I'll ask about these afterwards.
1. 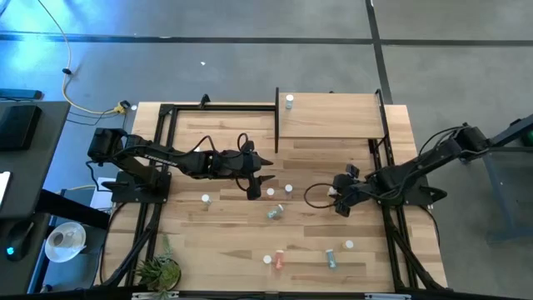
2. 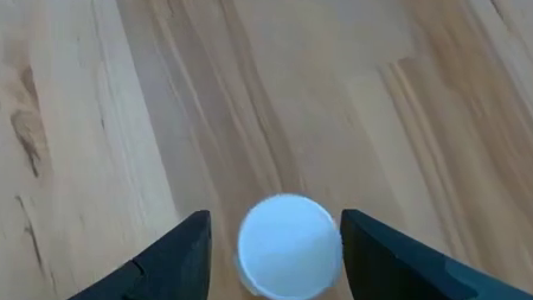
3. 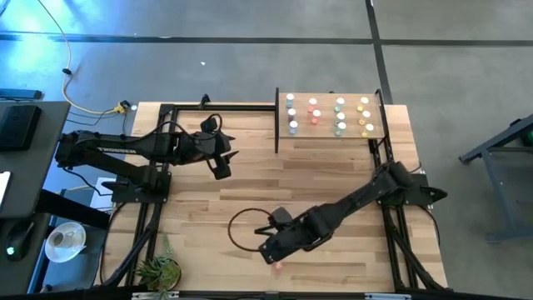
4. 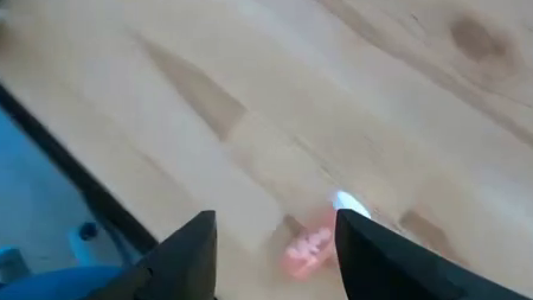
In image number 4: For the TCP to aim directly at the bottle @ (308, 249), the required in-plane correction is 1 in to the right and 4 in down.
